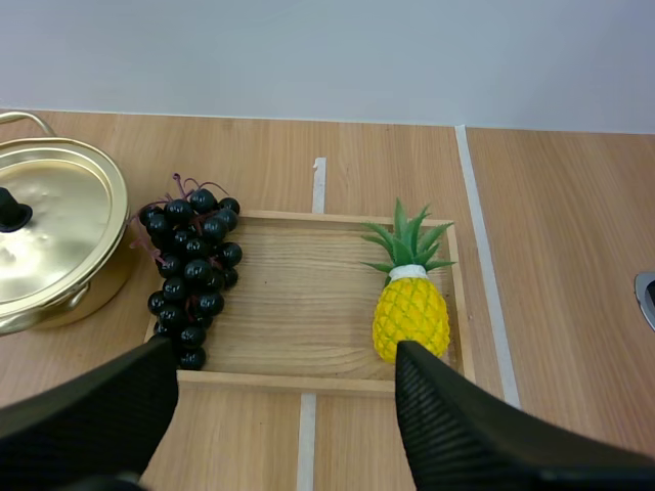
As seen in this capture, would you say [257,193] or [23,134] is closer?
[257,193]

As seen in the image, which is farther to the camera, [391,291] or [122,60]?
[122,60]

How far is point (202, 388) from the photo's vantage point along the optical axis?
321mm

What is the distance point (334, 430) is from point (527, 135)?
39.8 cm

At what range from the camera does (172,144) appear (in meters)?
0.45

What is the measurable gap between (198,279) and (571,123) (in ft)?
1.50

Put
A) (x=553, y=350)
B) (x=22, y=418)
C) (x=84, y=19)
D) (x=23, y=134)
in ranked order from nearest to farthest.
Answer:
(x=22, y=418), (x=553, y=350), (x=84, y=19), (x=23, y=134)

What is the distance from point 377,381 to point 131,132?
390mm

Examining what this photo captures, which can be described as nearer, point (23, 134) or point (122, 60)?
point (122, 60)

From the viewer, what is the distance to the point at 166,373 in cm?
11.2

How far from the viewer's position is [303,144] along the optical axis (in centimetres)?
45.6

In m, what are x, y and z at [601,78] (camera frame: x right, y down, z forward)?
(0.286, -0.181, 0.414)

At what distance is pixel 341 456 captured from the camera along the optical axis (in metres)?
0.30

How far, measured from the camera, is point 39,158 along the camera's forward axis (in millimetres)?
341

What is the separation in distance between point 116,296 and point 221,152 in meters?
0.19

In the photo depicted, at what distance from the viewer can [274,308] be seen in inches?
13.71

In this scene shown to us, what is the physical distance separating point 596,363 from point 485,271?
4.69 inches

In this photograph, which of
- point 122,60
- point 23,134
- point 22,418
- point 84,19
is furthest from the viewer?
point 23,134

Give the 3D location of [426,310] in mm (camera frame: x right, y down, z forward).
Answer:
(70, 44, 288)

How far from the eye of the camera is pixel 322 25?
37.1 centimetres

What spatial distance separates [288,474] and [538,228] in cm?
33.0

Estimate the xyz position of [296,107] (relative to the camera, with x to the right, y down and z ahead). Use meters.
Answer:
(-0.039, -0.165, 0.460)

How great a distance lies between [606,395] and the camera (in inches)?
12.85
